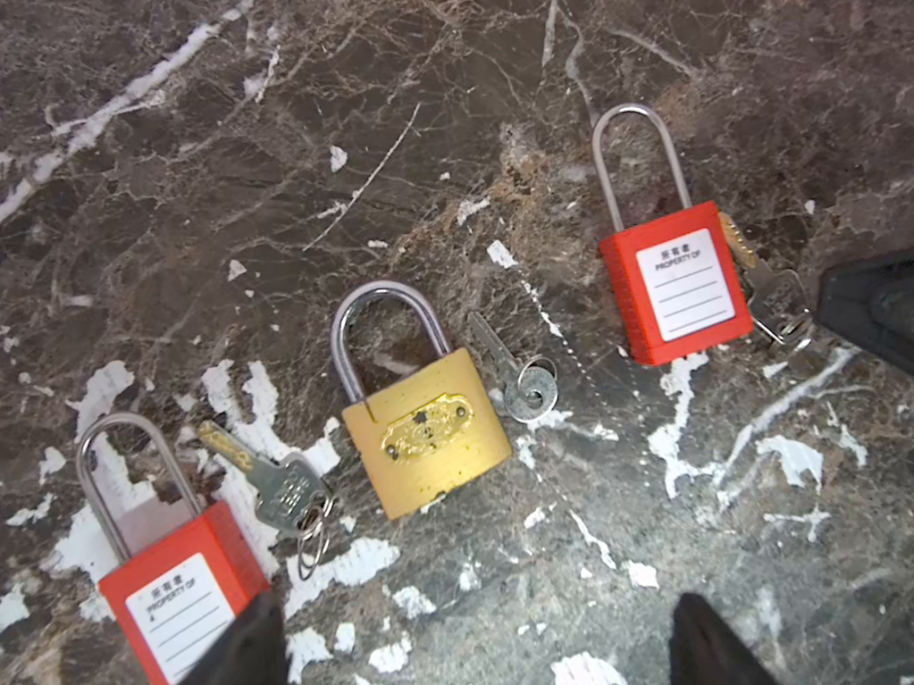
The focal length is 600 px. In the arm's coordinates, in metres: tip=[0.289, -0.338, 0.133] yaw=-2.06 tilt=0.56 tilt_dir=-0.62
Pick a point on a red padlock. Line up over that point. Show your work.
Red padlock: at (181, 613)
Spot straight below the gripper: (441, 478)
Error right in the image: about -0.081 m
Error up in the image: about -0.037 m
Image right, in the arm's axes = (cos(yaw), sin(yaw)) = (cos(-2.06), sin(-2.06)) = (-0.470, -0.883)
Image up, in the arm's axes = (-sin(yaw), cos(yaw)) = (0.883, -0.470)
Move = error right * image right + error up * image up = -0.081 * (-0.470, -0.883) + (-0.037) * (0.883, -0.470) = (0.005, 0.089) m
New position = tip + move = (0.289, -0.338) + (0.005, 0.089) = (0.294, -0.249) m
Distance to move = sqrt(0.005^2 + 0.089^2) = 0.089 m
Lined up before the move (within 0.02 m)? 0.089 >= 0.02, so no
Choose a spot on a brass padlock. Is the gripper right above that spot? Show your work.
Brass padlock: at (427, 436)
Spot straight below the gripper: (441, 478)
Error right in the image: about -0.005 m
Error up in the image: about 0.013 m
Image right, in the arm's axes = (cos(yaw), sin(yaw)) = (cos(-2.06), sin(-2.06)) = (-0.470, -0.883)
Image up, in the arm's axes = (-sin(yaw), cos(yaw)) = (0.883, -0.470)
Move = error right * image right + error up * image up = -0.005 * (-0.470, -0.883) + 0.013 * (0.883, -0.470) = (0.014, -0.002) m
New position = tip + move = (0.289, -0.338) + (0.014, -0.002) = (0.303, -0.340) m
Distance to move = sqrt(0.014^2 + (-0.002)^2) = 0.014 m
Lined up (within 0.02 m)? 0.014 < 0.02, so yes
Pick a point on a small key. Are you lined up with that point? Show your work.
Small key: at (515, 371)
Spot straight below the gripper: (441, 478)
Error right in the image: about 0.028 m
Error up in the image: about 0.032 m
Image right, in the arm's axes = (cos(yaw), sin(yaw)) = (cos(-2.06), sin(-2.06)) = (-0.470, -0.883)
Image up, in the arm's axes = (-sin(yaw), cos(yaw)) = (0.883, -0.470)
Move = error right * image right + error up * image up = 0.028 * (-0.470, -0.883) + 0.032 * (0.883, -0.470) = (0.015, -0.040) m
New position = tip + move = (0.289, -0.338) + (0.015, -0.040) = (0.304, -0.378) m
Distance to move = sqrt(0.015^2 + (-0.040)^2) = 0.043 m
Lined up (within 0.02 m)? 0.043 >= 0.02, so no
